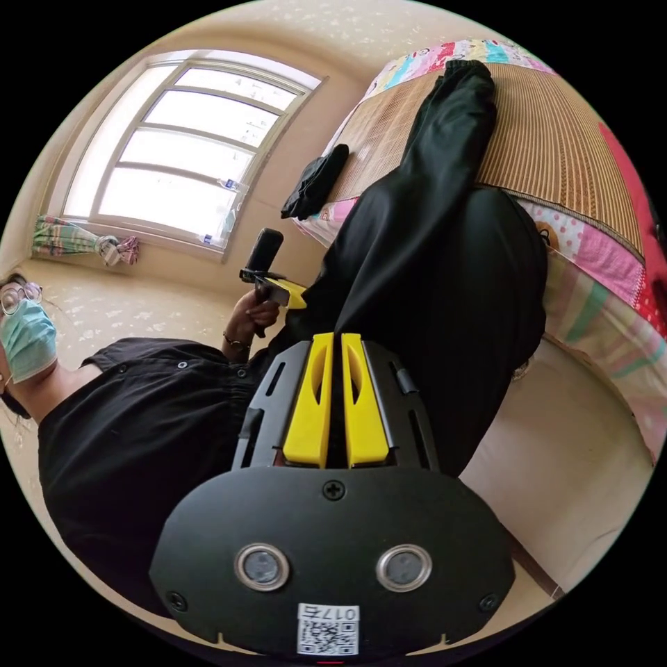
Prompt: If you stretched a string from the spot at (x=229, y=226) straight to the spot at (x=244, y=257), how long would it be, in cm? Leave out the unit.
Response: 31.2

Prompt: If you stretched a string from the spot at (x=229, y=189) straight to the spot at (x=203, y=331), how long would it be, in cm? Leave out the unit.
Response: 122.2

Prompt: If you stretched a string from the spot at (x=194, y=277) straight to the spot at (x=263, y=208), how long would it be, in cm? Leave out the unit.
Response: 80.8

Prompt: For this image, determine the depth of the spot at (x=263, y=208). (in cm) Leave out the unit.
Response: 128.9

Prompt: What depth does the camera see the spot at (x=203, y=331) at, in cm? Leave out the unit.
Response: 96.0

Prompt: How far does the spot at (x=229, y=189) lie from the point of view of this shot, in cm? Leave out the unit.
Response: 118.0

